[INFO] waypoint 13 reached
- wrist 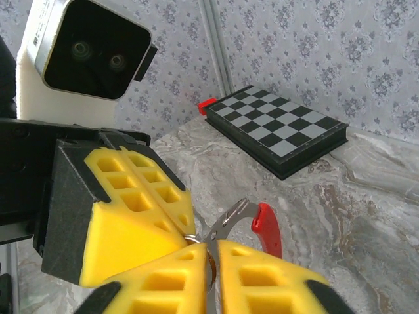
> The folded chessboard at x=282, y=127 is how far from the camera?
Looks like 22.6 inches.
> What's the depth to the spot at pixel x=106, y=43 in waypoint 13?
Estimated at 4.7 inches.
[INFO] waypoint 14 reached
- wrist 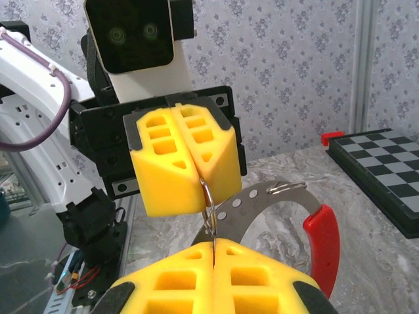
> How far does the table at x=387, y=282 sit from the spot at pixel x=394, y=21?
Looks like 24.8 inches.
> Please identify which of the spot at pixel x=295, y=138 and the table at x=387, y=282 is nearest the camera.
That would be the table at x=387, y=282.
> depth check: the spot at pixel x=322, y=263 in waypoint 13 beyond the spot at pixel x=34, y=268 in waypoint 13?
no
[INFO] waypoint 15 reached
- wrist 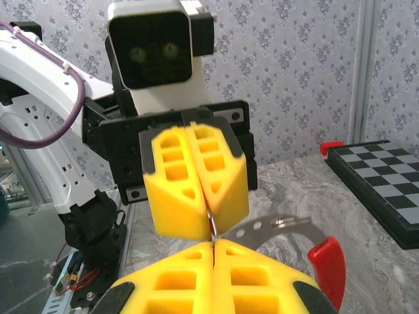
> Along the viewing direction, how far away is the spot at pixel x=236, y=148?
About 5.2 inches from the camera.
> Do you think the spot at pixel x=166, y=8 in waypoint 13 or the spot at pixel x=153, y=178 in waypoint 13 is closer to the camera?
That would be the spot at pixel x=153, y=178 in waypoint 13.
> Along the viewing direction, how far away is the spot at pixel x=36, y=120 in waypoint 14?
It's 15.6 inches away.
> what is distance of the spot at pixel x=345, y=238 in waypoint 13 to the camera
Maybe 14.9 inches.
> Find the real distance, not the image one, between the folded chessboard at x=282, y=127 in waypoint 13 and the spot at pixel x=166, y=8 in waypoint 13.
18.1 inches or so.
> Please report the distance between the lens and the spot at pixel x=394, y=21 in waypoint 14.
Close to 25.3 inches.
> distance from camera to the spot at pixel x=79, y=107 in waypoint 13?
Roughly 5.6 inches from the viewpoint.
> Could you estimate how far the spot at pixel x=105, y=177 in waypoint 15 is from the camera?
30.5 inches or so.
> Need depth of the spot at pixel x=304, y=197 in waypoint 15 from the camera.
I'd say 24.1 inches.
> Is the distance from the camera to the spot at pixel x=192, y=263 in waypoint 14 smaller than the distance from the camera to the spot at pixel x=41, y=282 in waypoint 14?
yes
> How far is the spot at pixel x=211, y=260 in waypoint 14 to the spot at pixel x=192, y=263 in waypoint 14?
Around 0.2 inches, point to point.
